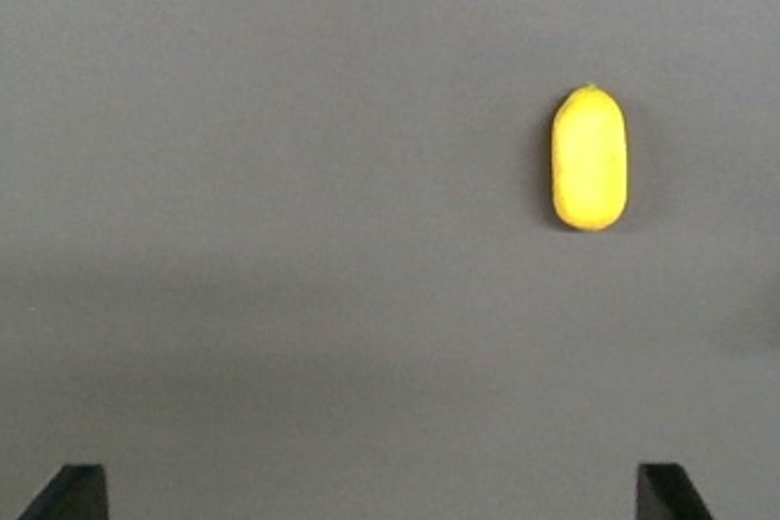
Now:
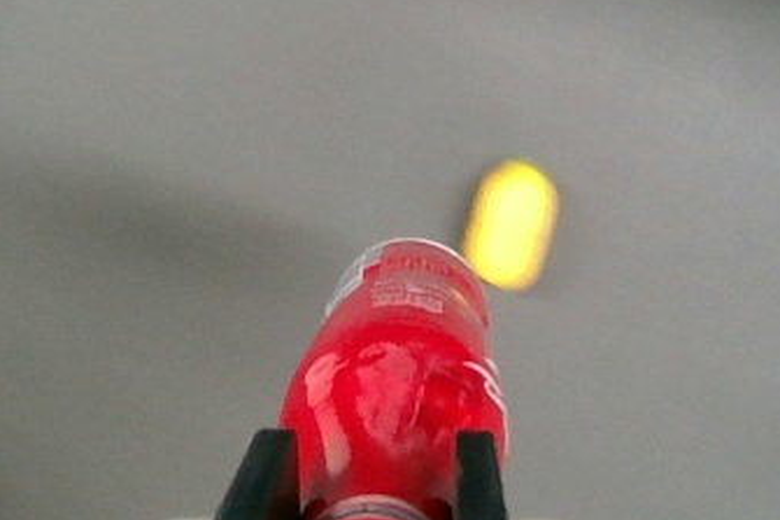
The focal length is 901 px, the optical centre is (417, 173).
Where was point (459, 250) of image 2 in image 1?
[550, 205]
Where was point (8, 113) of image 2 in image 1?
[19, 215]
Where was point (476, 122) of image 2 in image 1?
[516, 64]
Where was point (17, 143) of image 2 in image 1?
[39, 244]
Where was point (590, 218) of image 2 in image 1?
[672, 128]
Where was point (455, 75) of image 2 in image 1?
[478, 21]
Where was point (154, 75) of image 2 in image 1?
[159, 125]
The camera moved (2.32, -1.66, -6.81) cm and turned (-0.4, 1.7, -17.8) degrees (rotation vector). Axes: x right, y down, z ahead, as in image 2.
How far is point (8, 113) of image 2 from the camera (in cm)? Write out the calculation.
Same point in image 1: (19, 215)
Lens distortion: small
Corrected for the turn = (19, 215) rotated by (0.4, -1.7, 17.8) degrees = (-6, 80)
Parallax in y = 80 - 113 = -33 px
Pixels from centre = 80 - 173 = -93 px
Depth = (focal length * move down - pixels from centre * move ahead) / parallax = (901 * (-1.66) - (-93) * (-6.81)) / (-33) = (-1495.66 - 633.33) / (-33) = -2128.99 / (-33) = 64.5 cm
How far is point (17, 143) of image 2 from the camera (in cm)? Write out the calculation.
Same point in image 1: (39, 244)
Lens distortion: small
Corrected for the turn = (39, 244) rotated by (0.4, -1.7, 17.8) degrees = (5, 114)
Parallax in y = 114 - 143 = -29 px
Pixels from centre = 114 - 173 = -59 px
Depth = (focal length * move down - pixels from centre * move ahead) / parallax = (901 * (-1.66) - (-59) * (-6.81)) / (-29) = (-1495.66 - 401.79) / (-29) = -1897.45 / (-29) = 65.4 cm
